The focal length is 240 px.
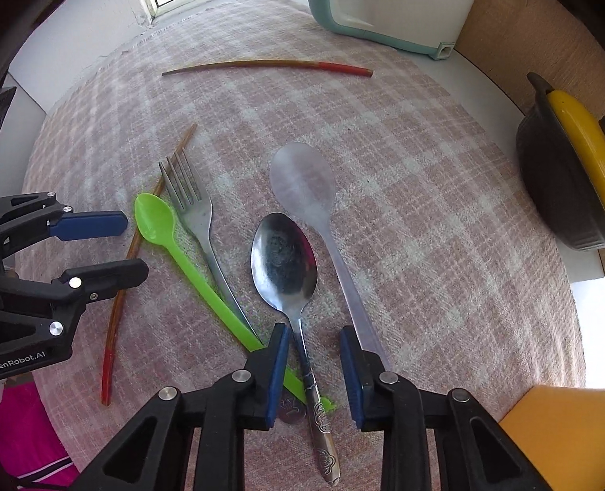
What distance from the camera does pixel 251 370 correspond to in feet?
0.260

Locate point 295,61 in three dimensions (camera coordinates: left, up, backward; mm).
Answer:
(8, 169, -176)

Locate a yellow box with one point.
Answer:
[565,427]

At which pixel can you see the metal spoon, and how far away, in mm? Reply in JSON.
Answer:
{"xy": [284, 257], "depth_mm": 126}

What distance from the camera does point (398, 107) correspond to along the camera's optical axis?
165 millimetres

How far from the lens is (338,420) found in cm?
10.8

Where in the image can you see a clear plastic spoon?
(303,181)

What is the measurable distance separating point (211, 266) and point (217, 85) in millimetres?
167

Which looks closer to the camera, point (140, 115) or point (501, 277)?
point (501, 277)

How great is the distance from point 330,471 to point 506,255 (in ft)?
0.616

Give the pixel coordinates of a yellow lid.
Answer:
(589, 146)

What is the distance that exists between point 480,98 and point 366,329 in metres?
0.277

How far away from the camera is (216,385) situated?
0.224 feet

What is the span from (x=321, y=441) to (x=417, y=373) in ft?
0.222

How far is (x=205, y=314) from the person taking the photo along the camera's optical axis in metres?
0.126

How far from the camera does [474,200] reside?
0.467 ft

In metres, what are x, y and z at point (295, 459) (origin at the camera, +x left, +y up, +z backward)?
(0.005, -0.124, -0.101)

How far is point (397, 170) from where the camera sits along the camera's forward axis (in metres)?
0.148

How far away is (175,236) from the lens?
138mm

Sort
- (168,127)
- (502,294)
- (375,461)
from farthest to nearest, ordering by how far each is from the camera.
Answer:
(168,127) > (502,294) > (375,461)
